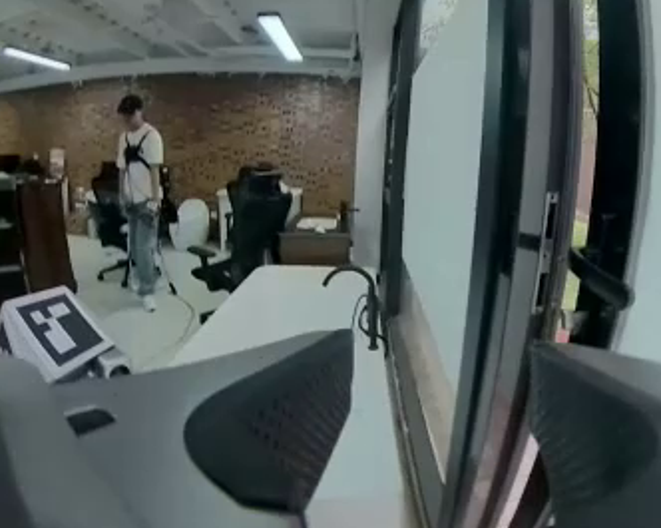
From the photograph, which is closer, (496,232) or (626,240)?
(626,240)

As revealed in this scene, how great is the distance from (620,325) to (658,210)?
130mm

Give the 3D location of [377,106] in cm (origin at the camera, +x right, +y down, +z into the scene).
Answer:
(36.1, -142.8, 247.1)

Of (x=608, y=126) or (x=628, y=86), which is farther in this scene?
(x=608, y=126)

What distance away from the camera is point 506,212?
290 mm

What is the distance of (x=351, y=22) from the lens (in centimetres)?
237.0

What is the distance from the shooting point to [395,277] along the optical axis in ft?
6.88

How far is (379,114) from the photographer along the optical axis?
2488 millimetres

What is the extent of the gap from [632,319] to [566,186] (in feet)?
0.55

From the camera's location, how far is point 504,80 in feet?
0.81

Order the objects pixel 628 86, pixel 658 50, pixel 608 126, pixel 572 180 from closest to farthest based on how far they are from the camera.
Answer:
pixel 658 50, pixel 628 86, pixel 608 126, pixel 572 180

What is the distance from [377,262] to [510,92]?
2.79m

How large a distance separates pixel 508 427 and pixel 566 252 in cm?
28.2

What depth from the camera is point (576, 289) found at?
0.29 m

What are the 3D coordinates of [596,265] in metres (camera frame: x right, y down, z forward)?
(0.282, 0.019, 0.241)

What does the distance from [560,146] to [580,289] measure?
181 millimetres

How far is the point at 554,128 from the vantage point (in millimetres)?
237

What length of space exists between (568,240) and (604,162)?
0.337ft

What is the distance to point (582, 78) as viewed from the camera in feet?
0.69

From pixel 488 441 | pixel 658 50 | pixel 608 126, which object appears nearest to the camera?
pixel 658 50

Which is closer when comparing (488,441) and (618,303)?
(618,303)

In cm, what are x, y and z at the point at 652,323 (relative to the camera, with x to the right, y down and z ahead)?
(27.6, 7.7, 17.1)

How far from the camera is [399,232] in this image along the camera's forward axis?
1.97m
